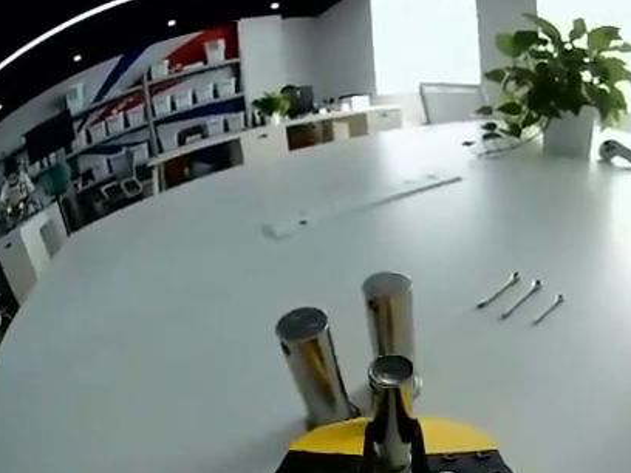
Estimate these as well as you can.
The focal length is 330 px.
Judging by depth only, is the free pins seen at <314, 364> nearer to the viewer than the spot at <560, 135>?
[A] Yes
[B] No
A
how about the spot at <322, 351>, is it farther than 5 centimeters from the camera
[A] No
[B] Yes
B
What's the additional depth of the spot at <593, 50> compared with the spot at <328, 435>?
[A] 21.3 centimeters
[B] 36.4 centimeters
B
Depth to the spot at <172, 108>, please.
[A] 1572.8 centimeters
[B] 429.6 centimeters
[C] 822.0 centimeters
B
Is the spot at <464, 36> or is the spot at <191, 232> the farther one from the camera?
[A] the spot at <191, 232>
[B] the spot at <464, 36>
B
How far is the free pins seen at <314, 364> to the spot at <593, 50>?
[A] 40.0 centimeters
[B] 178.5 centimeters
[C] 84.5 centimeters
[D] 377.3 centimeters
C
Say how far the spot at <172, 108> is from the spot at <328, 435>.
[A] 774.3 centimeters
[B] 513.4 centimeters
B
